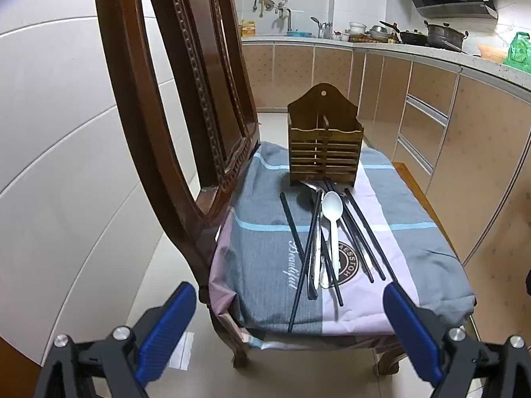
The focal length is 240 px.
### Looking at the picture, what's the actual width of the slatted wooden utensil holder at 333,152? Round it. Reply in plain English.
The real-world width of the slatted wooden utensil holder at 333,152 is close to 0.13 m.

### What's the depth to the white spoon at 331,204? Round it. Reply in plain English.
The range from the camera to the white spoon at 331,204 is 0.39 m.

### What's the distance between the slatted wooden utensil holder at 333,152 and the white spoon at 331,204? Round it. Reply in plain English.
The Euclidean distance from the slatted wooden utensil holder at 333,152 to the white spoon at 331,204 measures 0.11 m.

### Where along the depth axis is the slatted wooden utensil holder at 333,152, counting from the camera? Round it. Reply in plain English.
The picture puts the slatted wooden utensil holder at 333,152 at a depth of 0.43 m.

